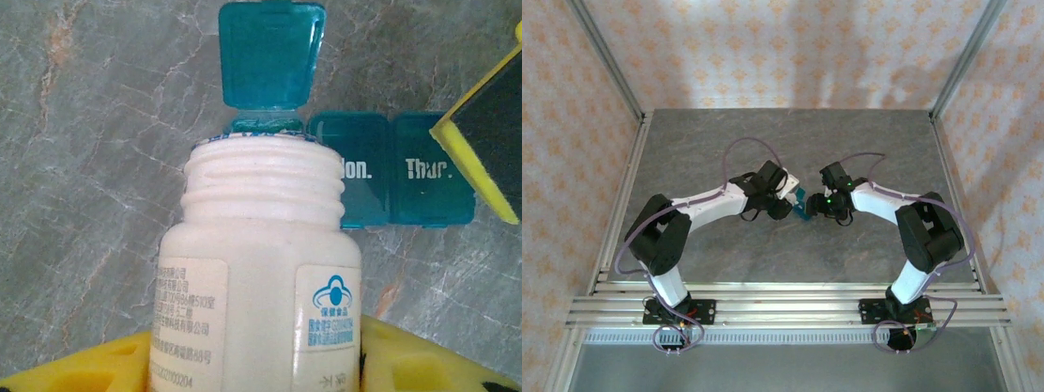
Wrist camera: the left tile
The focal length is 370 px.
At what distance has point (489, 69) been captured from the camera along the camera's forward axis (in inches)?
6.19

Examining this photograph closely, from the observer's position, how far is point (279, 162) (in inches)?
2.73

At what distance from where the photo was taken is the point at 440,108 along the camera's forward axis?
0.155 metres

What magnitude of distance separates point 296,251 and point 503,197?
6.5cm

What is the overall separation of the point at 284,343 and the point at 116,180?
0.360ft

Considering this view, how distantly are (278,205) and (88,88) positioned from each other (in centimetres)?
11.8

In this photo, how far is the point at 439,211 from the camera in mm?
128

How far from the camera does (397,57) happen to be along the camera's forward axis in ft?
0.510

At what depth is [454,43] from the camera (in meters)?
0.157

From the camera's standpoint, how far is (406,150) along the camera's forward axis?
0.129m

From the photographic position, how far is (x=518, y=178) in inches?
3.53

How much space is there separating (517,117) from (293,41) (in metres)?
0.057

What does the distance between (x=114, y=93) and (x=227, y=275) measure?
116mm

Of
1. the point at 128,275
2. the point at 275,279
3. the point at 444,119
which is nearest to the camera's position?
the point at 275,279

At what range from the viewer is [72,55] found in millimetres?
149

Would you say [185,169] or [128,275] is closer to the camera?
[185,169]

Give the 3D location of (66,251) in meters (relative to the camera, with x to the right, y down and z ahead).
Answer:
(-0.077, 0.022, 0.143)

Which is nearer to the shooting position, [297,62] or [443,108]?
[297,62]

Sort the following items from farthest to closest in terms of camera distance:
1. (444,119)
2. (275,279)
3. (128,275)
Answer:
(128,275) → (444,119) → (275,279)

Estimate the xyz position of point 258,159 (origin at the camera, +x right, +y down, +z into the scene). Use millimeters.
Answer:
(0, -7, 69)

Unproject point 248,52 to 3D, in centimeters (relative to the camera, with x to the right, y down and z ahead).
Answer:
(-0.4, -4.0, 10.5)

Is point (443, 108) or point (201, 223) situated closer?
point (201, 223)

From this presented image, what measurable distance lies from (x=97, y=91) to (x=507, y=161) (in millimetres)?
142
